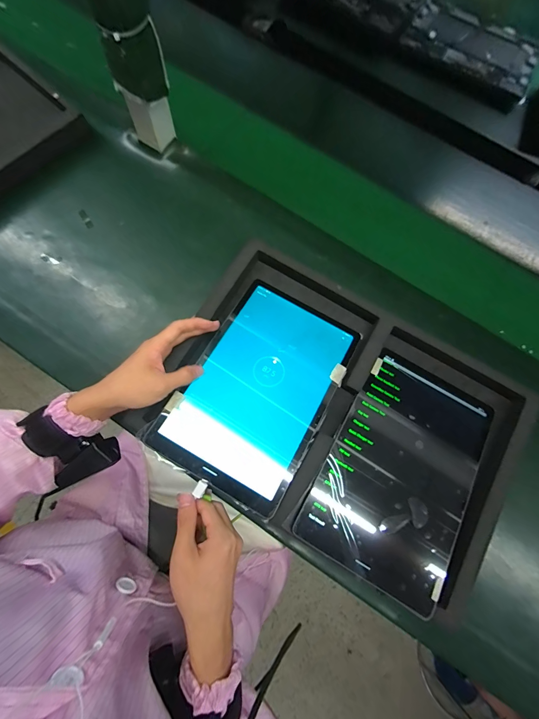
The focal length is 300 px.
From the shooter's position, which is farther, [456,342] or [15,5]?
[15,5]

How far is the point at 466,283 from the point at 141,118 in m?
0.55

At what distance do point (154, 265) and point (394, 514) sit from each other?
0.45 m

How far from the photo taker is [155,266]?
0.44 meters

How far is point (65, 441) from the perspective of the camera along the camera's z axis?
12.48 inches

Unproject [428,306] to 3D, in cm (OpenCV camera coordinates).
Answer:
(23.1, -7.7, 43.7)

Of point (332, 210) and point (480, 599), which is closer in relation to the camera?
point (480, 599)

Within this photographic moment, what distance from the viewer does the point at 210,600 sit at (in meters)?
0.27

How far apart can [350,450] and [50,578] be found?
31.4cm

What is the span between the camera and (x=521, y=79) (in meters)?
0.56

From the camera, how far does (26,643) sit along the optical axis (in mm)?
196

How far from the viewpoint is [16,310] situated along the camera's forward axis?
408 mm

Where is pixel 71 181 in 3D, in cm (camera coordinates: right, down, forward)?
(-30.2, -27.1, 45.8)

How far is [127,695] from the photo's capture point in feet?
0.82

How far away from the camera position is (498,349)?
42.1 cm

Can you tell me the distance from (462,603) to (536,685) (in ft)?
0.41

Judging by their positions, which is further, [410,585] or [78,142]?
[78,142]

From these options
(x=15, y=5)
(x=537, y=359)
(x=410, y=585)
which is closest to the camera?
(x=410, y=585)

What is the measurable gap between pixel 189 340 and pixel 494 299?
46.1 cm

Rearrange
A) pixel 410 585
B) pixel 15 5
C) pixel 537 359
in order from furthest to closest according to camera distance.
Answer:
pixel 15 5 → pixel 537 359 → pixel 410 585

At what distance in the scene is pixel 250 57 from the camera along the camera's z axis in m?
0.67

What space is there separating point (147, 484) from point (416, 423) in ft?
1.41

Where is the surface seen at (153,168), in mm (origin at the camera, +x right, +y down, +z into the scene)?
(-181, -298, 469)
